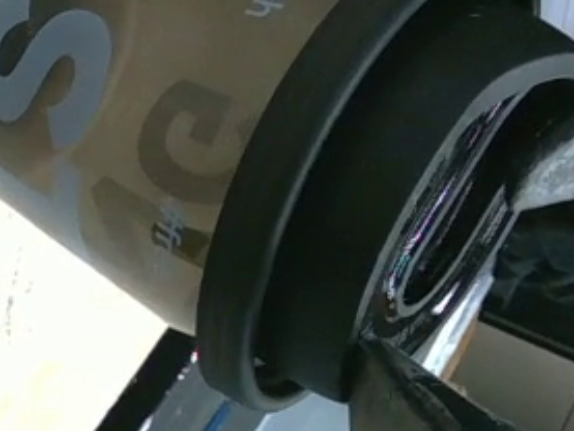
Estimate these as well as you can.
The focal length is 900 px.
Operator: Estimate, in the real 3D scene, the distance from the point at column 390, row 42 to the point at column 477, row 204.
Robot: approx. 3.8 cm
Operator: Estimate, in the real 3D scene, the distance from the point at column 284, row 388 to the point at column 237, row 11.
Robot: approx. 6.1 cm
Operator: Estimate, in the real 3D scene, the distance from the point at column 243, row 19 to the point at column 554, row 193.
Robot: approx. 6.5 cm
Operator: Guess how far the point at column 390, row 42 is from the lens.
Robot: approx. 13.0 cm
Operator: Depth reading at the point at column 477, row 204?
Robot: approx. 15.5 cm
